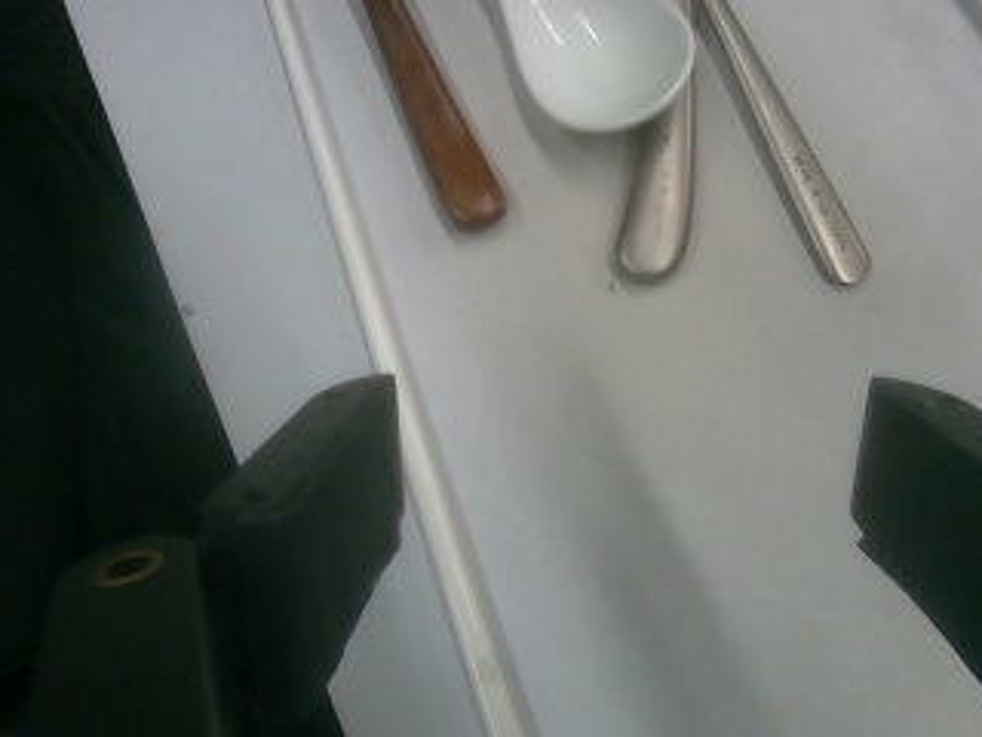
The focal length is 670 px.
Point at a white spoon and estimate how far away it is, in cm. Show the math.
Pixel: (603, 50)
Edges: (520, 66), (692, 66)
Size in pixels = 692 - 520 = 172 px
True size ~ 4.6 cm
Distance from the camera = focal length * true size / size in pixels = 670 * 4.6 / 172 = 17.9 cm
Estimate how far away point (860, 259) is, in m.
0.179
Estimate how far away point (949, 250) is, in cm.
18.3
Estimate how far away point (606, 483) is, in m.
0.163
